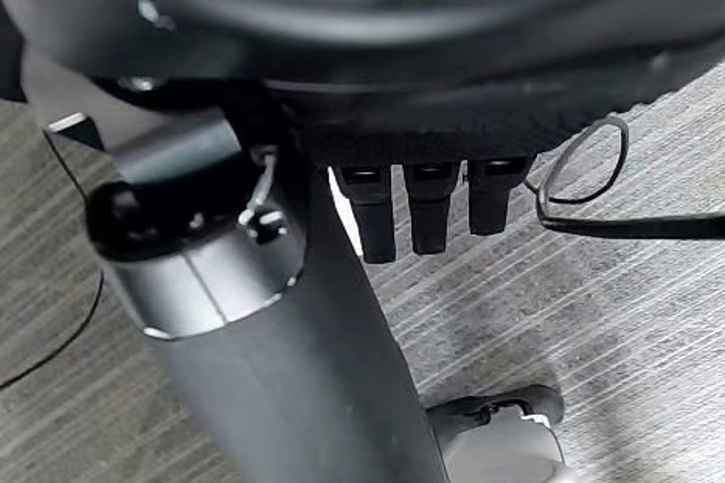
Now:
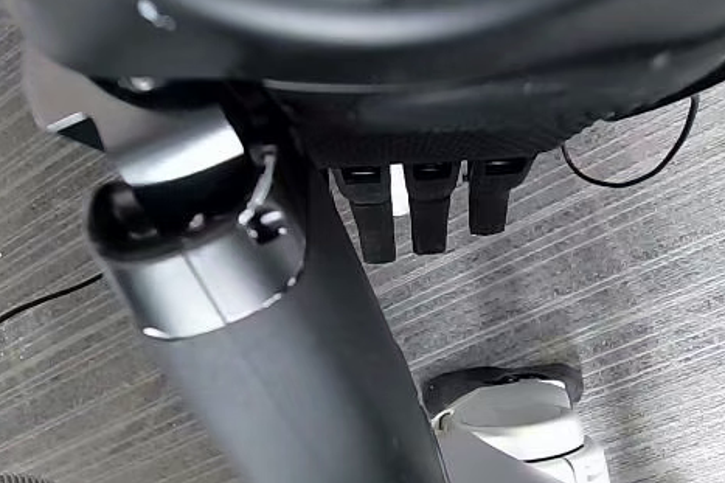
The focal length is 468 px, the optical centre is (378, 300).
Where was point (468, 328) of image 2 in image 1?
[442, 359]
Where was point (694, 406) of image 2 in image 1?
[677, 410]
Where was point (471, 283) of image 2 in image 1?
[438, 314]
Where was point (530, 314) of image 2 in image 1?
[500, 338]
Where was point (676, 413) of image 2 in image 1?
[660, 420]
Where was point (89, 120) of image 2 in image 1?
on the gripper
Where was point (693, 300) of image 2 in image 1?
[658, 304]
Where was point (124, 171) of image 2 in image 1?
on the gripper
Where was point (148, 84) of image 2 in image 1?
on the gripper
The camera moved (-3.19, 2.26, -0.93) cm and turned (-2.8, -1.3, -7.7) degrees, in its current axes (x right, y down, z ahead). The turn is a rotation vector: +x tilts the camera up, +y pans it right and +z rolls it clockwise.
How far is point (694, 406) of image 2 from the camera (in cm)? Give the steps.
Same point in image 1: (677, 410)
Lens distortion: small
Corrected for the turn = (677, 410) rotated by (2.8, 1.3, 7.7) degrees = (672, 427)
Parallax in x = 672 - 694 = -22 px
Pixels from centre = 672 - 378 = 294 px
Depth = (focal length · move right - pixels from centre · move ahead) / parallax = (468 · (-3.19) - 294 · (-0.93)) / (-22) = (-1492.92 - (-273.42)) / (-22) = -1219.5 / (-22) = 55.4 cm
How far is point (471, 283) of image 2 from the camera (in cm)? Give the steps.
Same point in image 1: (438, 314)
Lens distortion: small
Corrected for the turn = (438, 314) rotated by (2.8, 1.3, 7.7) degrees = (448, 300)
Parallax in x = 448 - 471 = -23 px
Pixels from centre = 448 - 378 = 70 px
Depth = (focal length · move right - pixels from centre · move ahead) / parallax = (468 · (-3.19) - 70 · (-0.93)) / (-23) = (-1492.92 - (-65.1)) / (-23) = -1427.82 / (-23) = 62.1 cm
